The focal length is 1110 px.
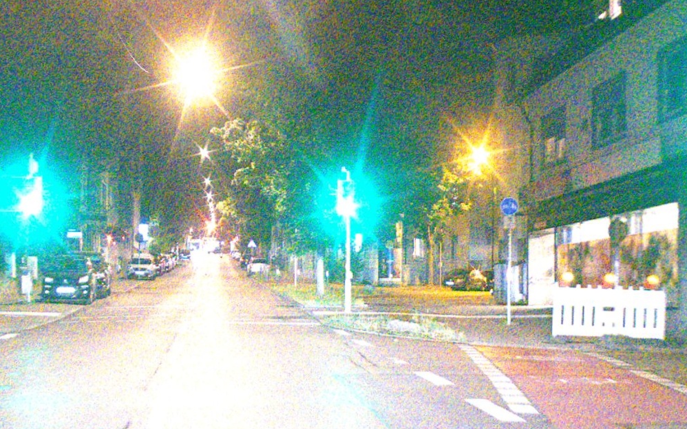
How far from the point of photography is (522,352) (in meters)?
19.8

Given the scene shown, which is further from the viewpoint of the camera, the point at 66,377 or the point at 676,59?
the point at 676,59

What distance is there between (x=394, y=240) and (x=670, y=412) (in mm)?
55105

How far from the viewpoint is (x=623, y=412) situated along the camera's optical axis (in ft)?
37.7

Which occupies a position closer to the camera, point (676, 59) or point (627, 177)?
point (676, 59)

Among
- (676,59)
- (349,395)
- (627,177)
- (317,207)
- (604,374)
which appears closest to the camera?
(349,395)

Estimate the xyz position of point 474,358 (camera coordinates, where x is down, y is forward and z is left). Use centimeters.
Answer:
(219, 1775, -208)

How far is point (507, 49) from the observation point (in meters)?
47.5

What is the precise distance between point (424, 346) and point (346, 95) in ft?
58.0

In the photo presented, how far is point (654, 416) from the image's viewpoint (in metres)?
11.2

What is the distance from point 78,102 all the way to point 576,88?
1368 inches

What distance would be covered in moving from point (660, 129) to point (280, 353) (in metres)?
13.1

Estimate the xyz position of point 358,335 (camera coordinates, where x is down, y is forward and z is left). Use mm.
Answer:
(2391, 23125, -313)

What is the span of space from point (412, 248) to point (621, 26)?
49067mm

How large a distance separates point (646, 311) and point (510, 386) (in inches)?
375

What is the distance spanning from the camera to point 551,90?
119ft

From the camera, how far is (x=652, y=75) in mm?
27589

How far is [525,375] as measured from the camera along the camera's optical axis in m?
14.9

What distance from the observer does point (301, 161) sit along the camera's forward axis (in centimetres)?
3477

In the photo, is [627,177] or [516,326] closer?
[516,326]

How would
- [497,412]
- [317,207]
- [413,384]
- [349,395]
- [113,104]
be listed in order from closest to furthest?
[497,412], [349,395], [413,384], [317,207], [113,104]

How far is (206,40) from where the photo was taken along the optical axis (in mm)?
52560

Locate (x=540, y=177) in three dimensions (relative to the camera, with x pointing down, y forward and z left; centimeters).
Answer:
(-116, 3705, -648)
